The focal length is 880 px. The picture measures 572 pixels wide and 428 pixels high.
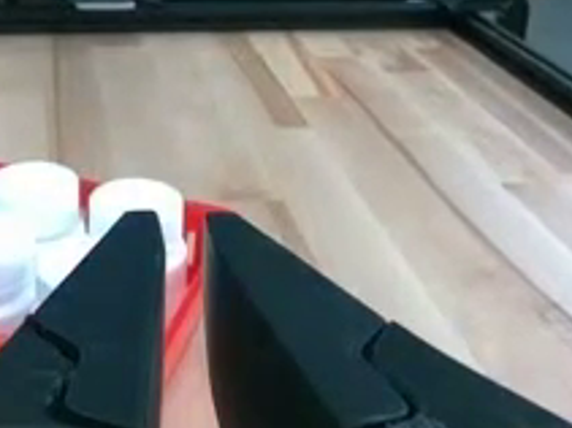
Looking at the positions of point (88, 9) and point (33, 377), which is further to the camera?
point (88, 9)

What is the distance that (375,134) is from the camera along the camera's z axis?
23.30 inches

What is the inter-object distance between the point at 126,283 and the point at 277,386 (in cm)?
1.7

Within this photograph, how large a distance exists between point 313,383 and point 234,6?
0.74 metres

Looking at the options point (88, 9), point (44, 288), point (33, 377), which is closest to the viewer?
point (33, 377)

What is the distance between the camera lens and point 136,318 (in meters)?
0.08

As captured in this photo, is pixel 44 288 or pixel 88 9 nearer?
pixel 44 288

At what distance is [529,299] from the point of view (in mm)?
440

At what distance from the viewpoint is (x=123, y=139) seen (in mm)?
551

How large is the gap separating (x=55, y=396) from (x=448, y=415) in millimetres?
27

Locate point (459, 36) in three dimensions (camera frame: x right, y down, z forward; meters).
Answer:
(0.147, -0.156, 0.795)

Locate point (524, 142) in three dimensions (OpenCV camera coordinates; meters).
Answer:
(0.150, -0.048, 0.605)

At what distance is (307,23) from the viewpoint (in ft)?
2.58

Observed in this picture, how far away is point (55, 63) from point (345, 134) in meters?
0.23

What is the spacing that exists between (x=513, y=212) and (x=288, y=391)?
45.4 cm

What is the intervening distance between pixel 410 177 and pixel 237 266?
1.508ft

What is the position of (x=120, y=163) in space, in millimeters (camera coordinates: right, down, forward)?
(-99, -30, 520)

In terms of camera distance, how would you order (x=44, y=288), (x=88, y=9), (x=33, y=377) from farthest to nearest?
(x=88, y=9), (x=44, y=288), (x=33, y=377)

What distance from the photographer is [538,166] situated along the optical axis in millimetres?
572

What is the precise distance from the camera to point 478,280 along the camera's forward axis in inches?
17.78

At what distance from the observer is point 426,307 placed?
0.42 metres

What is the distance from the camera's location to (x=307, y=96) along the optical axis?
0.64 meters
